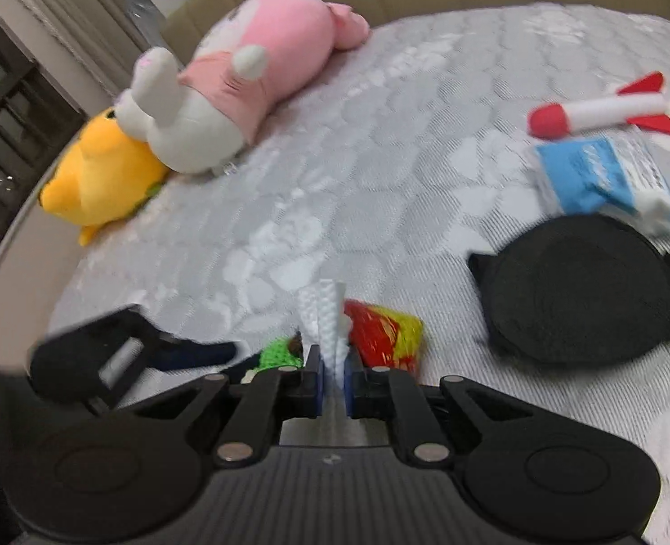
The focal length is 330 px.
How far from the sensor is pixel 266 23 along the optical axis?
15.57 inches

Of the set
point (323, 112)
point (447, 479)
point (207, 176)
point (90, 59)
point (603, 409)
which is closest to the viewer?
point (447, 479)

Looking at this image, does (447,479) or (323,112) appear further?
(323,112)

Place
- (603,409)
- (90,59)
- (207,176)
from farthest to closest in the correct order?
(90,59), (207,176), (603,409)

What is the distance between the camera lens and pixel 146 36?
1.30m

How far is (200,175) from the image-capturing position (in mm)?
532

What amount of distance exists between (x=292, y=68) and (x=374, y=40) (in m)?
0.22

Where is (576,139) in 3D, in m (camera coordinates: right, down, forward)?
(0.216, -0.120, 0.225)

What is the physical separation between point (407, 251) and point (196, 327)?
22.4cm

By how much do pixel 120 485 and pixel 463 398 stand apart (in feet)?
0.26

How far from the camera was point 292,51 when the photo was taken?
0.43 m

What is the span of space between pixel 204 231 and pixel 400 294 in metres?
0.29

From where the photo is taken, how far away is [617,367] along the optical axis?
0.14 metres

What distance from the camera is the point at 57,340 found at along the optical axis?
0.14 meters

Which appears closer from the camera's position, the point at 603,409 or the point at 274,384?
the point at 274,384

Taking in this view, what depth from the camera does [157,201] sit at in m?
0.58

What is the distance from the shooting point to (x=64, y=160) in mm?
504

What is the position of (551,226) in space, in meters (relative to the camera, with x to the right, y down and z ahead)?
(0.134, -0.029, 0.175)

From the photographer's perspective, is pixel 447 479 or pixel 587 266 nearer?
pixel 447 479

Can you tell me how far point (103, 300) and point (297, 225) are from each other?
1.384ft

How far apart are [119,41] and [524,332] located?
210.5cm

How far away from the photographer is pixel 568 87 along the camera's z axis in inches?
10.38

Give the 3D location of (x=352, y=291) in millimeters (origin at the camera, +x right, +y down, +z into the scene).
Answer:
(13, 15, 260)
